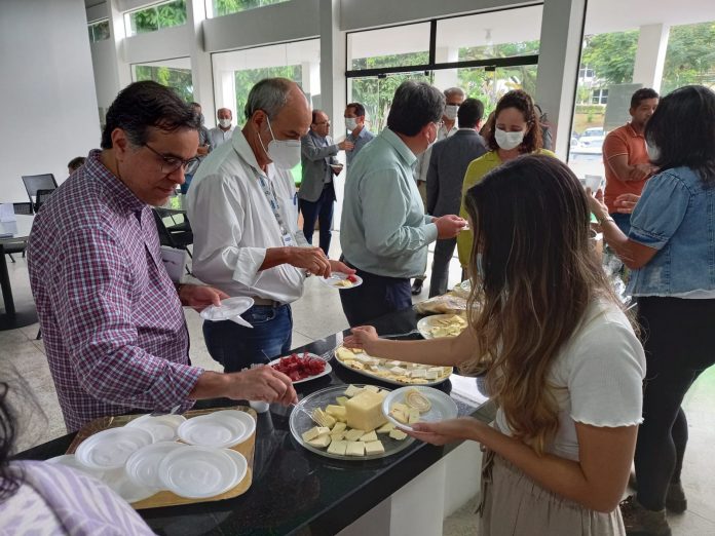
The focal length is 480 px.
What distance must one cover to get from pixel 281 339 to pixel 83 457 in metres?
0.90

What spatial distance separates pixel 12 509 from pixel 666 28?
5372 mm

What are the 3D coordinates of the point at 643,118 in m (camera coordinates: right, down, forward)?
(2.05, -1.07, 3.43)

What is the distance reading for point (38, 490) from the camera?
0.39 metres

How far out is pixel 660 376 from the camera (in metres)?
1.73

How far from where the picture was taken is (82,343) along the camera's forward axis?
956 mm

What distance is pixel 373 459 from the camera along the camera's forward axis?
1083mm

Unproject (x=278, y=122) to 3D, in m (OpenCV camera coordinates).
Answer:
(-0.29, -0.53, 1.74)

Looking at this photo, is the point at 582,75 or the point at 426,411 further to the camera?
the point at 582,75

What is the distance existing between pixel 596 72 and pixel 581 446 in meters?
4.73

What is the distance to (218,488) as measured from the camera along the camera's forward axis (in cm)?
93

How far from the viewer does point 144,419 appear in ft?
3.68

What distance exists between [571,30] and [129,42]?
9534 millimetres

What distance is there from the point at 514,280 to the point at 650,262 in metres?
1.09

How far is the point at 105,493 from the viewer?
1.43 feet

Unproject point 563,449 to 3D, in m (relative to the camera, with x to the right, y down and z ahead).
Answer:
(0.41, 0.36, 0.96)

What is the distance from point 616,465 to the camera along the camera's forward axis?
84 cm

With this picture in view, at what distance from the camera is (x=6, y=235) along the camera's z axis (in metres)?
3.81

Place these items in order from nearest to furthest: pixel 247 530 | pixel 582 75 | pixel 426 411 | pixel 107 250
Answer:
pixel 247 530 < pixel 107 250 < pixel 426 411 < pixel 582 75

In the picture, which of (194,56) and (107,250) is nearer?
(107,250)

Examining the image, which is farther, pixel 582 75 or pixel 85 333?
pixel 582 75

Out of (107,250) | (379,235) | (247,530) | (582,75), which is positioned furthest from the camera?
(582,75)

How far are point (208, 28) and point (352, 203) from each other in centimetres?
791
